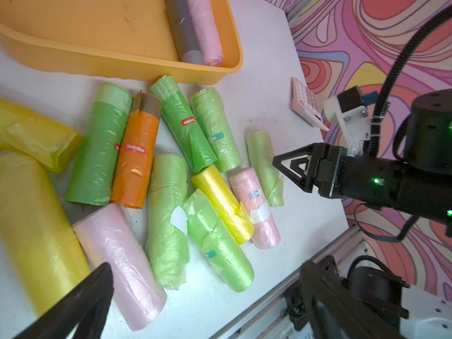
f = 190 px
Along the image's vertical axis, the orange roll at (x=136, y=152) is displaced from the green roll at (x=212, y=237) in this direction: up.
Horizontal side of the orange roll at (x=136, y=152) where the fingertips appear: right
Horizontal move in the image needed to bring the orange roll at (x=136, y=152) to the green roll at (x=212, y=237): right.
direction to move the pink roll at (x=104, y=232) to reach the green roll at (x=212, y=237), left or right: right
